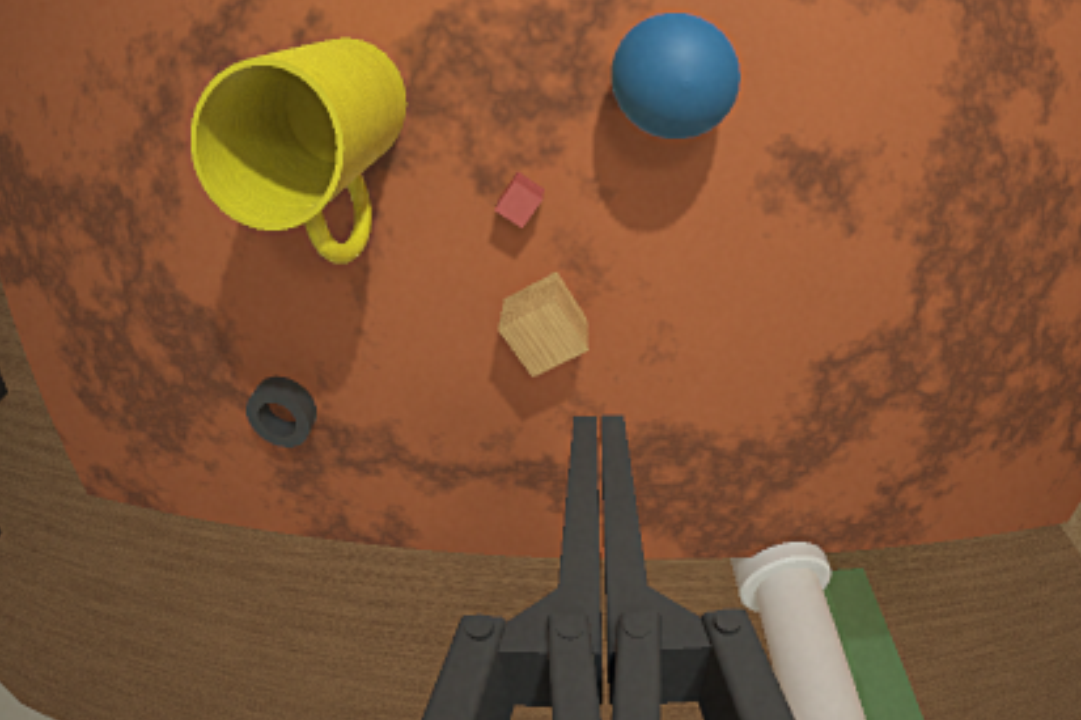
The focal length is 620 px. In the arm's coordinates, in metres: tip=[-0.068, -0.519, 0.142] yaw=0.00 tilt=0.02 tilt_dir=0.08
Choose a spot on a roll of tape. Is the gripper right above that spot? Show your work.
Roll of tape: at (273, 422)
Going straight down, the gripper lands at: (583, 178)
Offset right in the image ≈ -0.244 m
Offset up in the image ≈ -0.172 m
Image right, in the arm's axes = (cos(yaw), sin(yaw)) = (cos(0.00), sin(0.00)) = (1.000, 0.000)
Image up, in the arm's axes = (-sin(yaw), cos(yaw)) = (0.000, 1.000)
Move = offset right · image right + offset up · image up = -0.244 · (1.000, 0.000) + (-0.172) · (0.000, 1.000) = (-0.244, -0.172) m
Target = tip + move = (-0.068, -0.519) + (-0.244, -0.172) = (-0.312, -0.691) m
Distance to move = √((-0.244)² + (-0.172)²) = 0.299 m
Lined up (within 0.02 m)? 0.299 ≥ 0.02, so no
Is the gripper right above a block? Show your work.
Block: at (519, 200)
Going straight down, the gripper lands at: (583, 178)
Offset right in the image ≈ -0.037 m
Offset up in the image ≈ -0.005 m
Image right, in the arm's axes = (cos(yaw), sin(yaw)) = (cos(0.00), sin(0.00)) = (1.000, 0.000)
Image up, in the arm's axes = (-sin(yaw), cos(yaw)) = (0.000, 1.000)
Move = offset right · image right + offset up · image up = -0.037 · (1.000, 0.000) + (-0.005) · (0.000, 1.000) = (-0.037, -0.005) m
Target = tip + move = (-0.068, -0.519) + (-0.037, -0.005) = (-0.105, -0.524) m
Distance to move = √((-0.037)² + (-0.005)²) = 0.037 m
Lined up (within 0.02 m)? 0.037 ≥ 0.02, so no
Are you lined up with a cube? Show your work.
Cube: at (543, 325)
Going straight down, the gripper lands at: (583, 178)
Offset right in the image ≈ -0.026 m
Offset up in the image ≈ -0.077 m
Image right, in the arm's axes = (cos(yaw), sin(yaw)) = (cos(0.00), sin(0.00)) = (1.000, 0.000)
Image up, in the arm's axes = (-sin(yaw), cos(yaw)) = (0.000, 1.000)
Move = offset right · image right + offset up · image up = -0.026 · (1.000, 0.000) + (-0.077) · (0.000, 1.000) = (-0.026, -0.077) m
Target = tip + move = (-0.068, -0.519) + (-0.026, -0.077) = (-0.094, -0.596) m
Distance to move = √((-0.026)² + (-0.077)²) = 0.081 m
Lined up (within 0.02 m)? 0.081 ≥ 0.02, so no
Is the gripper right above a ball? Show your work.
Ball: at (676, 77)
Going straight down, the gripper lands at: (583, 178)
Offset right in the image ≈ 0.043 m
Offset up in the image ≈ 0.068 m
Image right, in the arm's axes = (cos(yaw), sin(yaw)) = (cos(0.00), sin(0.00)) = (1.000, 0.000)
Image up, in the arm's axes = (-sin(yaw), cos(yaw)) = (0.000, 1.000)
Move = offset right · image right + offset up · image up = 0.043 · (1.000, 0.000) + 0.068 · (0.000, 1.000) = (0.043, 0.068) m
Target = tip + move = (-0.068, -0.519) + (0.043, 0.068) = (-0.025, -0.451) m
Distance to move = √(0.043² + 0.068²) = 0.080 m
Lined up (within 0.02 m)? 0.080 ≥ 0.02, so no
